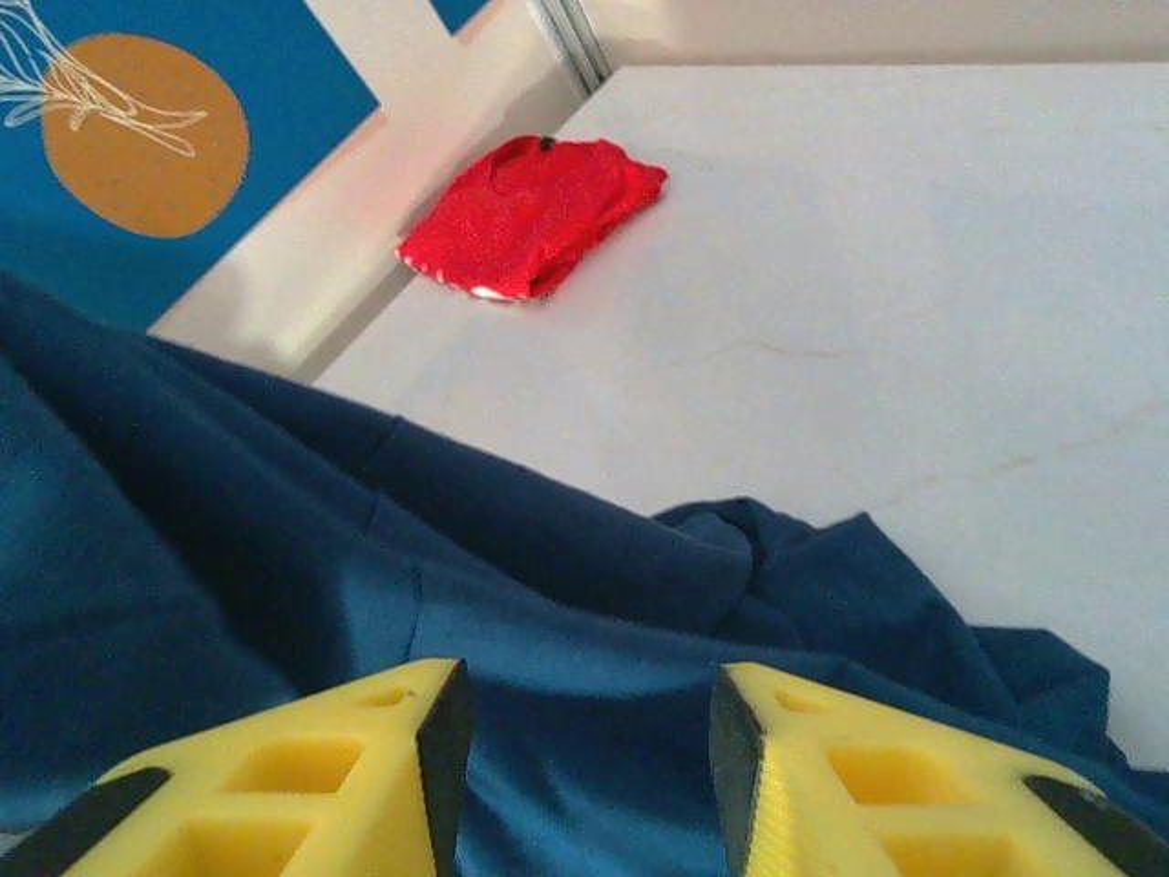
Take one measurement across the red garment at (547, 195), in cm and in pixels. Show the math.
Real size ≈ 19.7 cm
Endpoints: (448, 284), (608, 142)
Size in the image = √((608 − 448)² + (284 − 142)²) = 214 px
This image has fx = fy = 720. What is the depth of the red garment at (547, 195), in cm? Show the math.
Distance = focal length × real size / size in the image = 720 × 19.7 / 214 = 66.3 cm
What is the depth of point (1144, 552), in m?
0.304
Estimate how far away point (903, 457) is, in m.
0.381
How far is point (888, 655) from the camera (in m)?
0.292
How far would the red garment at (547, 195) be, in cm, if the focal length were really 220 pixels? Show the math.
Distance = focal length × real size / size in the image = 220 × 19.7 / 214 = 20.3 cm
